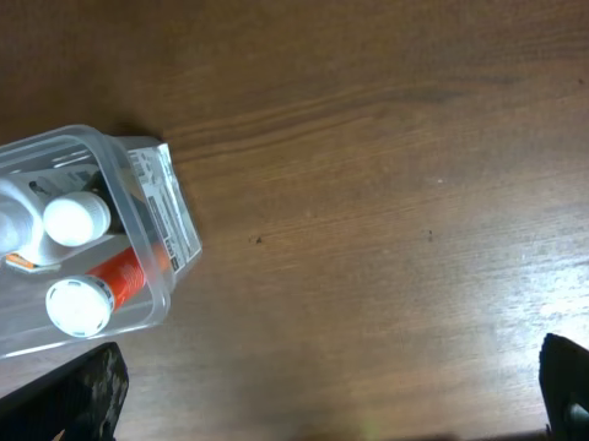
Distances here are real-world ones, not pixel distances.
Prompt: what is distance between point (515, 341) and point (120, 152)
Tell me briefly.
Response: The Euclidean distance from point (515, 341) to point (120, 152) measures 13.4 in.

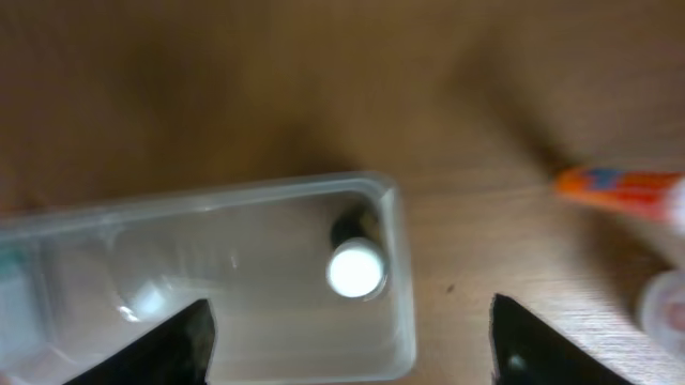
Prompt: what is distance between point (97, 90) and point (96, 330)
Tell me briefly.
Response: The Euclidean distance from point (97, 90) to point (96, 330) measures 10.1 in.

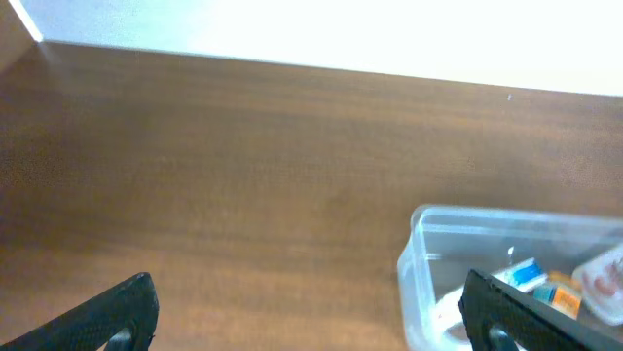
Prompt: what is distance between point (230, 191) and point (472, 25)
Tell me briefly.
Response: The Euclidean distance from point (230, 191) to point (472, 25) measures 19.9 in.

